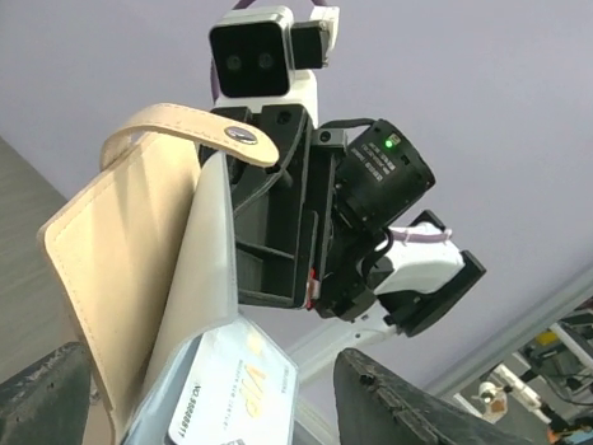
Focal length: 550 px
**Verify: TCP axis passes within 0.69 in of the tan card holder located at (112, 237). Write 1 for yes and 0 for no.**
0

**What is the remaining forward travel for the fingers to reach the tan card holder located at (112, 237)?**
3 cm

